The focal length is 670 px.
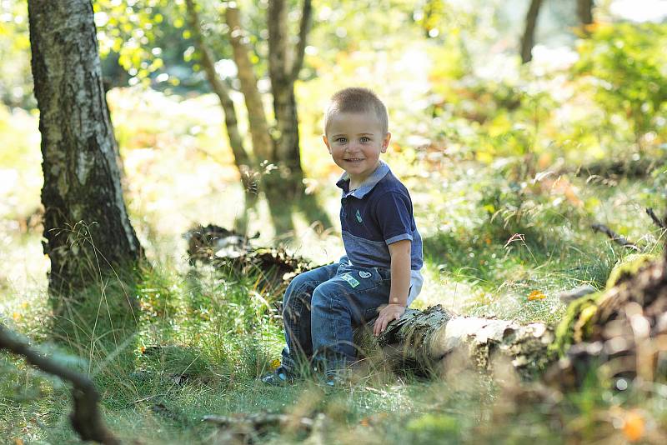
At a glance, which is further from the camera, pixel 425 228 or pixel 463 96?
pixel 463 96

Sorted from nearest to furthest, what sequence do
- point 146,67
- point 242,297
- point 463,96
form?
point 242,297 → point 146,67 → point 463,96

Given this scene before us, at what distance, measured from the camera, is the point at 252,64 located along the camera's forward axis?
871 cm

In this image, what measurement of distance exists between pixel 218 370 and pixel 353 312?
0.73 m

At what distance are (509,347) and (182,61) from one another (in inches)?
915

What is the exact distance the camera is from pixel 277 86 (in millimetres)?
8039

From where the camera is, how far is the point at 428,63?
12891mm

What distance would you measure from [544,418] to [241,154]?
7103 millimetres

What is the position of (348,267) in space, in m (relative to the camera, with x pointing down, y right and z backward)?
(0.23, 0.08, -3.46)

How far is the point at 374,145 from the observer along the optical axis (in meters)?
3.39

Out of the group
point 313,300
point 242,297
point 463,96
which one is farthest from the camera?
point 463,96

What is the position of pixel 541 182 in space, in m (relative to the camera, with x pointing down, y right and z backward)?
(-0.35, 1.80, -5.84)

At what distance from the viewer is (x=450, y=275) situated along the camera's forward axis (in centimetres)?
459

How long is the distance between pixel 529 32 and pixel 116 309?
11013 millimetres

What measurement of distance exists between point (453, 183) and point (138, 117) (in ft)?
26.4

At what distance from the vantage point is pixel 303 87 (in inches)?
452

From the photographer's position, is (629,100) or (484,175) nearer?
(484,175)

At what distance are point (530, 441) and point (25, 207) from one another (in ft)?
31.4

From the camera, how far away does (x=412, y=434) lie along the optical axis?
195cm

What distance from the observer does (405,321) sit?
316cm

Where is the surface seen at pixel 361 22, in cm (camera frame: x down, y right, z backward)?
(-473, 66, -1595)

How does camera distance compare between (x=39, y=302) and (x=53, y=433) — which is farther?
(x=39, y=302)

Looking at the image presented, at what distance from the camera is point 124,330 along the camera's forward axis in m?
3.97
